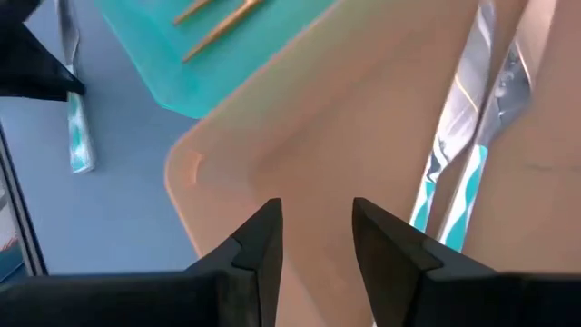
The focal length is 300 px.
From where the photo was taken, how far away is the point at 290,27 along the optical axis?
0.723ft

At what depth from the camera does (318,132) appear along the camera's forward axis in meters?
0.199

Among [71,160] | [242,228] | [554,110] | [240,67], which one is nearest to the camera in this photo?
[242,228]

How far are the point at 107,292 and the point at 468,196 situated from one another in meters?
0.172

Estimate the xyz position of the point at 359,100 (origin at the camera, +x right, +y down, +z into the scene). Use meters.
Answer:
(0.045, -0.041, 0.191)

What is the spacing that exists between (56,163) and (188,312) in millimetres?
358

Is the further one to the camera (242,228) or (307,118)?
(307,118)

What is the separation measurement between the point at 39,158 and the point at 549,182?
17.22 inches

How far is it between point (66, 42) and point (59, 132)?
3.76 inches

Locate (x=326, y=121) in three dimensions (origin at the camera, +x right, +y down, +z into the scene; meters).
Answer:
(0.025, -0.029, 0.198)

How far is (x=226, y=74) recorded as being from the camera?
237 mm

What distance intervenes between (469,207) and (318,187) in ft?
0.286

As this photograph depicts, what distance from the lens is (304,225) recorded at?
7.72 inches

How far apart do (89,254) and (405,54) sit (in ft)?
1.031

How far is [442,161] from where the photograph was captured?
0.168m

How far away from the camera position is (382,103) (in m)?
0.186

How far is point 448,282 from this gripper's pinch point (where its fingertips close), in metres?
0.059

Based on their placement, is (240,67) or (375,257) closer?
(375,257)

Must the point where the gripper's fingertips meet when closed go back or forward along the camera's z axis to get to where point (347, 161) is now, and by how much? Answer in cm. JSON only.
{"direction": "forward", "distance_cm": 8.1}

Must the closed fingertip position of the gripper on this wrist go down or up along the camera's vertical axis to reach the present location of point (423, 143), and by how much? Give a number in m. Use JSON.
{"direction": "up", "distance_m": 0.031}

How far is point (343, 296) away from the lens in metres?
0.181

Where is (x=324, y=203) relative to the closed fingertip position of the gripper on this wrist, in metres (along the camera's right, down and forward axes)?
(0.012, 0.007, 0.084)

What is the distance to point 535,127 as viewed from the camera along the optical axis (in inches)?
6.11

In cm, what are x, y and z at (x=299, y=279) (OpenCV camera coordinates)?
(0.6, 7.4, 19.2)

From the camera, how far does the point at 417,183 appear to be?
0.568 ft

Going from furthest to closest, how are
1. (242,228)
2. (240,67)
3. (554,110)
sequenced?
(240,67) → (554,110) → (242,228)

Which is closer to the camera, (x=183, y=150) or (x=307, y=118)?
(x=183, y=150)
